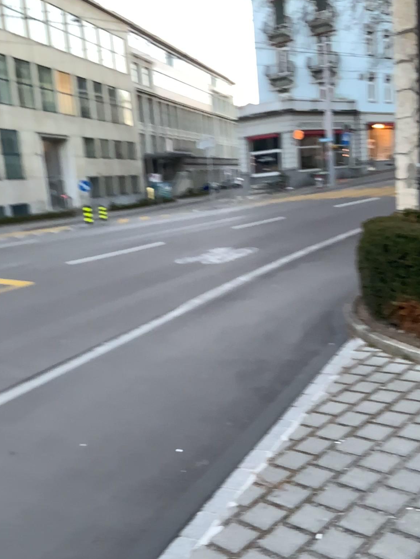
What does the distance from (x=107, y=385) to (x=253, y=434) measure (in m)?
1.60

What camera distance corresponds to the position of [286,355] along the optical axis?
4.74 meters

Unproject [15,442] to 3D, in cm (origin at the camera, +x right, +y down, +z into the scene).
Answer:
(-127, 106, 371)

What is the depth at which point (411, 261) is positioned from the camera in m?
4.48

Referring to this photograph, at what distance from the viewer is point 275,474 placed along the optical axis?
9.64 feet

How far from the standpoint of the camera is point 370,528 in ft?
7.86

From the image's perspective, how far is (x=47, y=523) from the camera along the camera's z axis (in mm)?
2716

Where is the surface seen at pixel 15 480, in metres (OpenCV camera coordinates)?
(-1.09, 1.13, 3.19)

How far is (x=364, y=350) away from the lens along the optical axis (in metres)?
4.62

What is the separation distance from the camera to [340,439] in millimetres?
3222

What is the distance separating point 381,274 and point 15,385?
3199 millimetres

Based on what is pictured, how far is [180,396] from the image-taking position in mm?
4159

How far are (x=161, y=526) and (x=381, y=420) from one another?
4.81 ft

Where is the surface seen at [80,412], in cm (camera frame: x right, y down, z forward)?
(-93, 96, 410)

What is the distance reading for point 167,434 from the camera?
11.7 ft
